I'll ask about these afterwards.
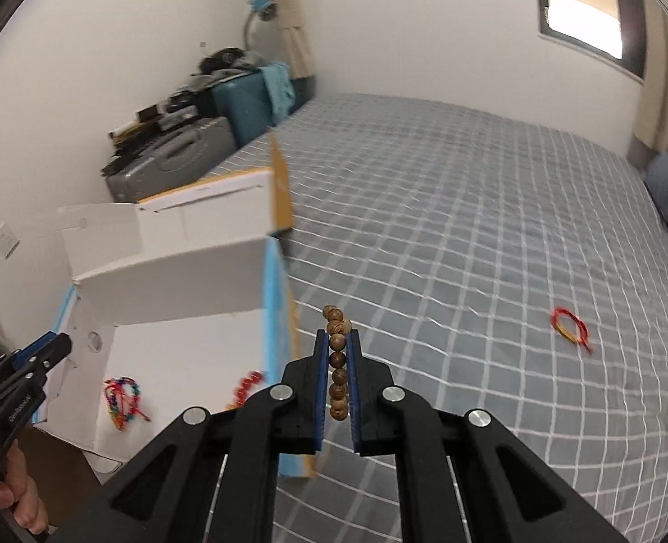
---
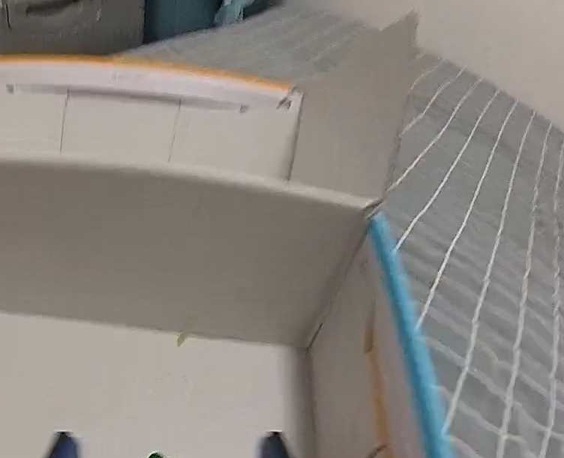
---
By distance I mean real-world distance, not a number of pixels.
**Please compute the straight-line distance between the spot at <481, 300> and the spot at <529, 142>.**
The spot at <481, 300> and the spot at <529, 142> are 63.2 centimeters apart.

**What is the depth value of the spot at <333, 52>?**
The depth of the spot at <333, 52> is 98.3 centimeters.

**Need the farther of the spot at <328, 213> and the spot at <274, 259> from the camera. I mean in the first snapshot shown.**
Of the spot at <328, 213> and the spot at <274, 259>, the one with the larger depth is the spot at <328, 213>.

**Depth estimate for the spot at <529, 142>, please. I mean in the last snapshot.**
The distance between the camera and the spot at <529, 142> comes out to 89.0 centimeters.

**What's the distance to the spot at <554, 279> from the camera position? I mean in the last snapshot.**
Measured from the camera, the spot at <554, 279> is 53.6 centimeters away.

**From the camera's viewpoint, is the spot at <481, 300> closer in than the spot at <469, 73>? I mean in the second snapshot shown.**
Yes

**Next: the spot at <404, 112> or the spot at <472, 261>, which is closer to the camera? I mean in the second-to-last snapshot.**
In the depth comparison of the spot at <404, 112> and the spot at <472, 261>, the closer one is the spot at <472, 261>.

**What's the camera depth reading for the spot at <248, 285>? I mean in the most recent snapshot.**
From the lens, the spot at <248, 285> is about 26.6 centimeters away.

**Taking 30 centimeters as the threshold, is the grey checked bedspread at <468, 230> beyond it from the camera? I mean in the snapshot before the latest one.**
Yes

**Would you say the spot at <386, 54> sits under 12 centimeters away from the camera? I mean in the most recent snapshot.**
No

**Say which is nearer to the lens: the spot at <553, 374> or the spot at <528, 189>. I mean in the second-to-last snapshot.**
For the spot at <553, 374> versus the spot at <528, 189>, closer to the camera is the spot at <553, 374>.

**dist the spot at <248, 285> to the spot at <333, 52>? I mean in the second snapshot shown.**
The distance from the spot at <248, 285> to the spot at <333, 52> is 84.9 centimeters.

